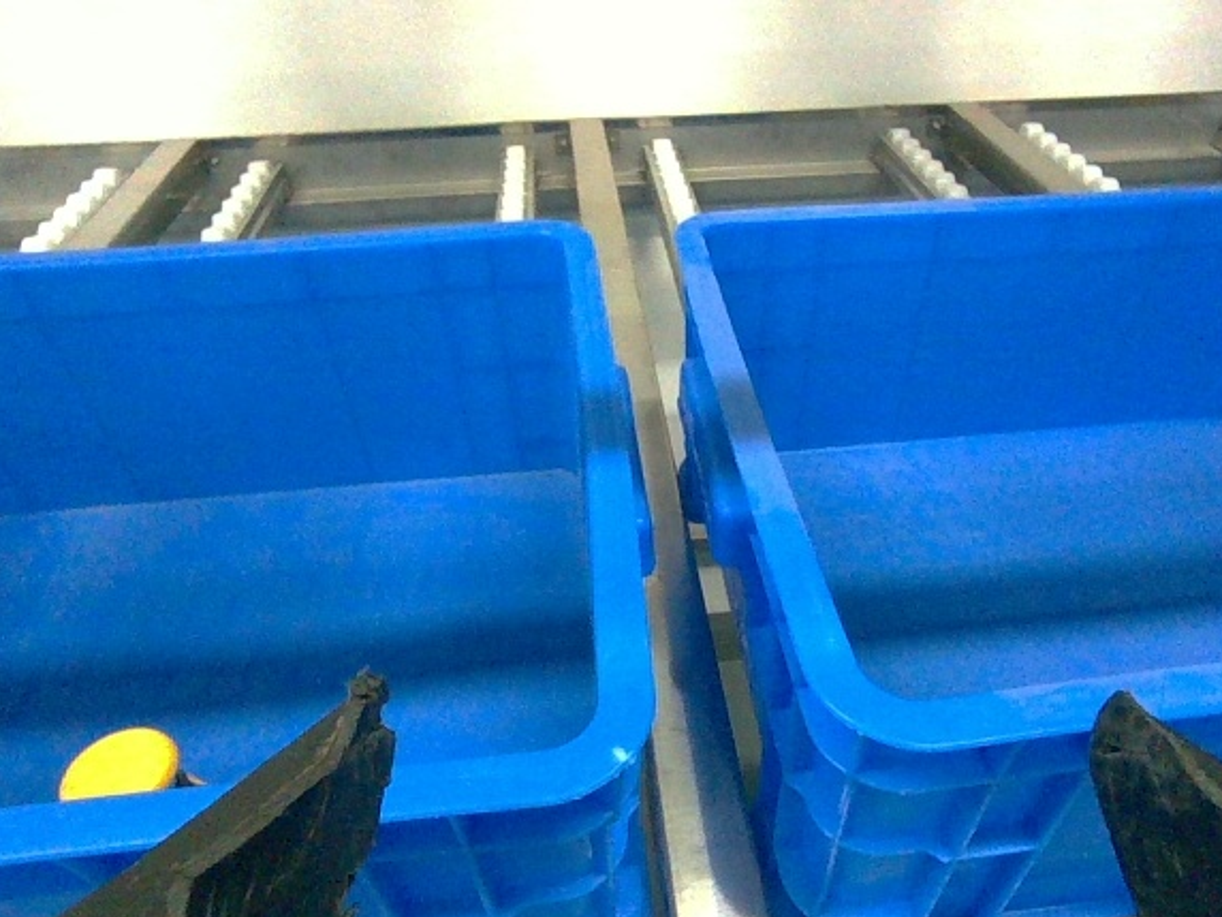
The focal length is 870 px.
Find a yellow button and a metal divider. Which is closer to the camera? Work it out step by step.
Yellow button: at (122, 764), depth ≈ 30.4 cm
Metal divider: at (680, 706), depth ≈ 39.7 cm
Comparison: 30.4 < 39.7
Answer: yellow button
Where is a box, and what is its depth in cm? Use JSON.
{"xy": [603, 428], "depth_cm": 31.4}
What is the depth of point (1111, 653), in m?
0.446
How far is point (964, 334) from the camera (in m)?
0.505
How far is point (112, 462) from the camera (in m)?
0.493
